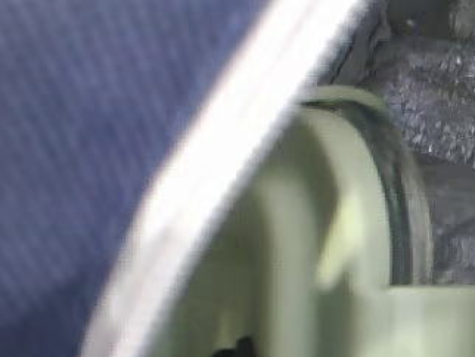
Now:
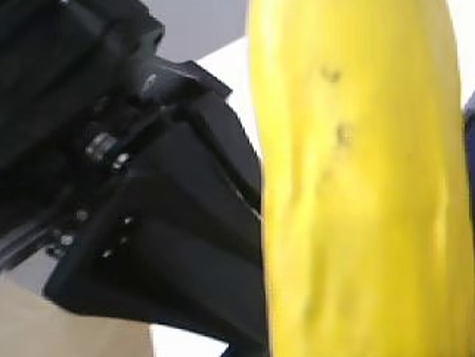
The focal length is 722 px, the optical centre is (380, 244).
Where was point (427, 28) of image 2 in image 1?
out of view
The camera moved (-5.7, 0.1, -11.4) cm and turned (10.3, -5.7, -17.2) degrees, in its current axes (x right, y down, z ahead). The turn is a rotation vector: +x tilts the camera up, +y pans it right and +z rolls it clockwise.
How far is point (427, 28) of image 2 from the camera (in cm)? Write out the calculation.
Match in image 1: out of view, so can't triangulate
Estimated depth ≈ 10.5 cm
